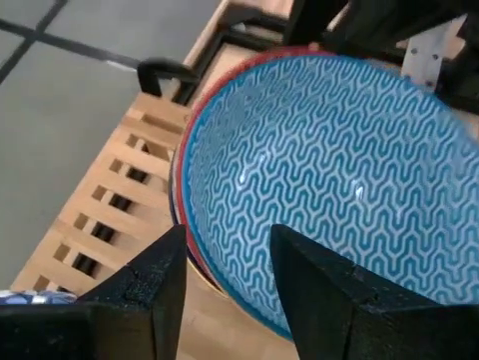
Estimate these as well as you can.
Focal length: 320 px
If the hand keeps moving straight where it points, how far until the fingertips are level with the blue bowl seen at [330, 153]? Approximately 6.4 centimeters.
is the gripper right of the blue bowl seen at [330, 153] No.
